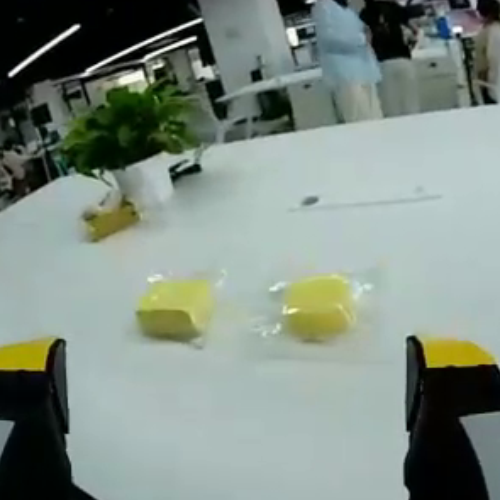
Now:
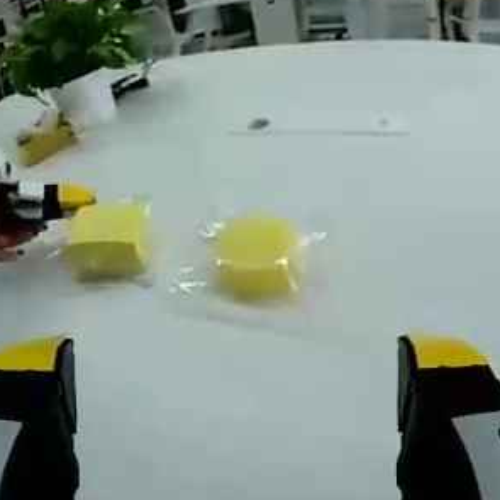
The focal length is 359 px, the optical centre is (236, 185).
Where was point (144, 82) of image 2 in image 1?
[197, 167]
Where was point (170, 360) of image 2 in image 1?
[245, 394]
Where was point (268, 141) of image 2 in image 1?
[319, 215]
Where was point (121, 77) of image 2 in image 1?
[176, 162]
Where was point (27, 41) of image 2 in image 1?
[91, 125]
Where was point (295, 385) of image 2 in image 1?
[358, 405]
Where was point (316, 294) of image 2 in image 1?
[370, 332]
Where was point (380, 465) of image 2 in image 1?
hidden
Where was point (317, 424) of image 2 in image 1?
[379, 434]
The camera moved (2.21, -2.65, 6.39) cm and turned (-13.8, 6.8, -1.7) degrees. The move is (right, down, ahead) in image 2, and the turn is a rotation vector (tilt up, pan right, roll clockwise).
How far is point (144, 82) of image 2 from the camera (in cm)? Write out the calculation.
Match in image 1: (197, 167)
Lens distortion: too large to triangulate
Depth by eye ≈ 98.2 cm
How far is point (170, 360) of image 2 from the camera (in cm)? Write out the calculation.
Match in image 1: (245, 394)
Lens distortion: too large to triangulate
Depth by eye ≈ 27.6 cm
